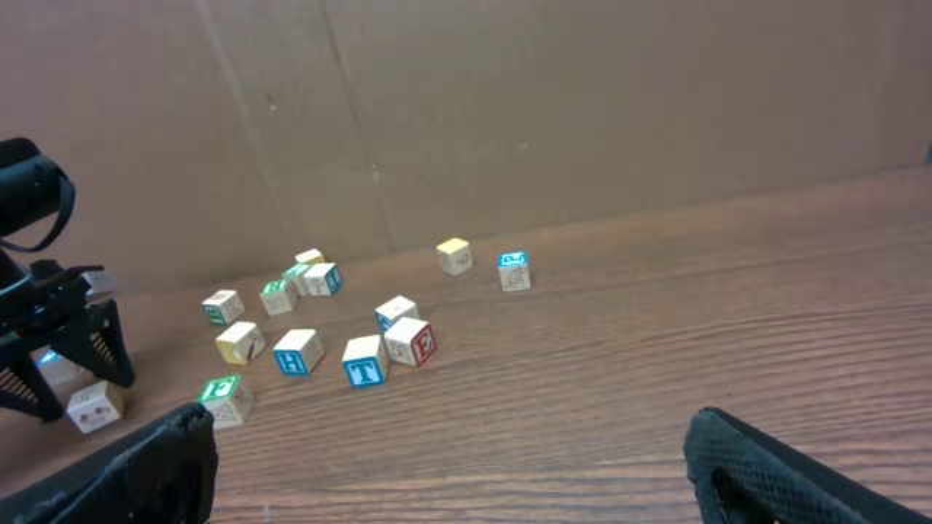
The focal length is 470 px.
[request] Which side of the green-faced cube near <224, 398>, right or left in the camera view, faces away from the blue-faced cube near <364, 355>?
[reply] left
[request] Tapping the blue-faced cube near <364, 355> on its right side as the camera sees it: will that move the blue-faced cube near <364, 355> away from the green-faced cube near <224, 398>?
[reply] no
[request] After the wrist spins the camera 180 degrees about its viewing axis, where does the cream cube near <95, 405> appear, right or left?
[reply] right
